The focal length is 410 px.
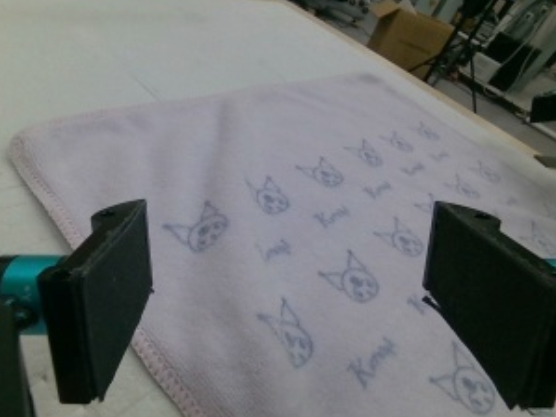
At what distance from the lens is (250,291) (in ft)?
0.550

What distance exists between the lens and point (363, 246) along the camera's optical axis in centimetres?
21.7

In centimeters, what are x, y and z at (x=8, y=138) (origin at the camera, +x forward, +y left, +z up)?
(18.0, 12.7, 3.3)

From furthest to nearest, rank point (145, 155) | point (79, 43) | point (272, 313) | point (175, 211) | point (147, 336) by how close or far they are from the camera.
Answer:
point (79, 43)
point (145, 155)
point (175, 211)
point (272, 313)
point (147, 336)

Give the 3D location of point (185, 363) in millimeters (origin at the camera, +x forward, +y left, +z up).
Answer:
(134, 31, -52)

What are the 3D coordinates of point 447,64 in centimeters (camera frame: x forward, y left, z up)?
(270.5, -110.0, 94.2)

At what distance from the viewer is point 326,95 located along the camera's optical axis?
35.7 centimetres

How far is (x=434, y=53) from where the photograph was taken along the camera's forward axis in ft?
8.572

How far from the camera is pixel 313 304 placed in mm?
175

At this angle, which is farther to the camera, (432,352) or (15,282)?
(432,352)

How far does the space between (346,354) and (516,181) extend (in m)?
0.283

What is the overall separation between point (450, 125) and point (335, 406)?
345 millimetres

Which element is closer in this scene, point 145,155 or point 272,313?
point 272,313

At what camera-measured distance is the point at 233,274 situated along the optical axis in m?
0.171

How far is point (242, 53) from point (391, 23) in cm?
248.5

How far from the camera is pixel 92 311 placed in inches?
2.57

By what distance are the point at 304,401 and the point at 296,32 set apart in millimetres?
429

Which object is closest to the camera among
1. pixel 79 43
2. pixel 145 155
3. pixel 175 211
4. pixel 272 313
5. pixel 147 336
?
pixel 147 336

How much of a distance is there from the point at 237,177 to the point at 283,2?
43.2cm

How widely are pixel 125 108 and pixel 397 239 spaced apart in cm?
17.5

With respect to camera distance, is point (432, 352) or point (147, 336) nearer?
point (147, 336)

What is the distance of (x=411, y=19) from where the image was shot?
8.171 feet

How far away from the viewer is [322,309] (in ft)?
0.574
